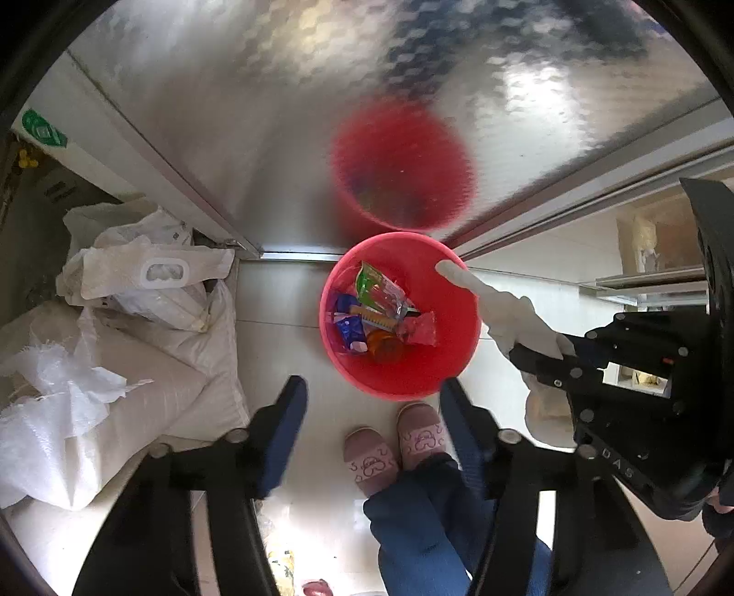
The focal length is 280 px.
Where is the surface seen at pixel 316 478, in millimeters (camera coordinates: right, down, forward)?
(-132, 405, 567)

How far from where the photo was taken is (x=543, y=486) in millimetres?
55

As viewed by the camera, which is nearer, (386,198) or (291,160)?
(291,160)

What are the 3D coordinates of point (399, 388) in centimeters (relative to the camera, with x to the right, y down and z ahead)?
(4.0, 11.9, 40.0)

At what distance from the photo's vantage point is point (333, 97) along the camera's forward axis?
0.120m

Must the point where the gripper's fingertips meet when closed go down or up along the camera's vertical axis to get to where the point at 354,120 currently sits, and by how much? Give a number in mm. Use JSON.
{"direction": "up", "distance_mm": 148}

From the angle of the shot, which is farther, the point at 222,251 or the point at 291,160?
the point at 222,251

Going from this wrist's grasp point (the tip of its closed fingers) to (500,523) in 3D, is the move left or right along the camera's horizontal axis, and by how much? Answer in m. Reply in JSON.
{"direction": "right", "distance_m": 0.028}

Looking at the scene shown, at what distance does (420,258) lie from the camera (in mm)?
403

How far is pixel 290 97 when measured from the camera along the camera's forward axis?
0.381 feet

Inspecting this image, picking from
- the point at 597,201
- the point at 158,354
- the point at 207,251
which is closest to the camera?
the point at 597,201

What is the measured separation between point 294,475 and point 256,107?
685mm

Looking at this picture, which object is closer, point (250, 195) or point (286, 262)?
point (250, 195)

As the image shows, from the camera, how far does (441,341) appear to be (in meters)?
0.443

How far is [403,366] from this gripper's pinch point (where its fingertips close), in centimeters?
35.2

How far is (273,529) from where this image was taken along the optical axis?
0.540m

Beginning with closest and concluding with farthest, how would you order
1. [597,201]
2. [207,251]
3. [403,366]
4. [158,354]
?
1. [597,201]
2. [158,354]
3. [207,251]
4. [403,366]

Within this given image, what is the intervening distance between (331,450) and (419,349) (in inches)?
12.54

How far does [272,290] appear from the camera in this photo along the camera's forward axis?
56.6 centimetres

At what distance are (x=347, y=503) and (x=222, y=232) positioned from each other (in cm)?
65.2

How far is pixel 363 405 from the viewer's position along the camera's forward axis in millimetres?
587

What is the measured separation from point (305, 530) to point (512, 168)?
0.845 m

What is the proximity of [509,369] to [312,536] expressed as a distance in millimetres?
690

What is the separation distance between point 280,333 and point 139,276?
0.345 m

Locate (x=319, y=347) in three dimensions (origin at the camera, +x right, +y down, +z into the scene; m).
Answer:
(-0.111, 0.084, 0.577)

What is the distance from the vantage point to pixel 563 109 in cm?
9.7

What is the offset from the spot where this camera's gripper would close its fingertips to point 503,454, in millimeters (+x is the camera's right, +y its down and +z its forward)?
(39, 8, -63)
